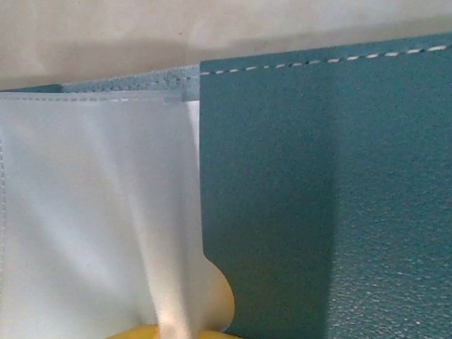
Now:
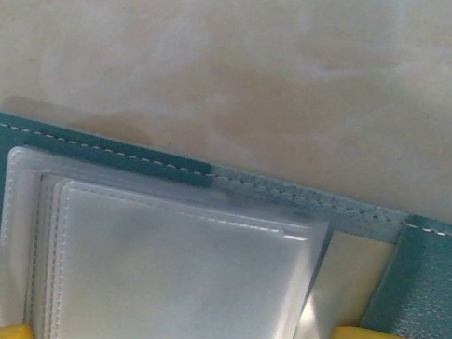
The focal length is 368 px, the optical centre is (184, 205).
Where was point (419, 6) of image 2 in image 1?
out of view
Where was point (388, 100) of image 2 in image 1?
out of view
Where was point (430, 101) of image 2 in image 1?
out of view
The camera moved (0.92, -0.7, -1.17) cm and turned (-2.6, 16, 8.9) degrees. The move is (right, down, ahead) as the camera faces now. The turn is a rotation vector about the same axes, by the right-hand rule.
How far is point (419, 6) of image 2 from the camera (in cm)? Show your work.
Match in image 1: out of view, so can't triangulate
Depth by eye ≈ 7.3 cm
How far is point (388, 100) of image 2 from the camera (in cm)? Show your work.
Match in image 1: out of view, so can't triangulate
Depth by eye ≈ 7.8 cm
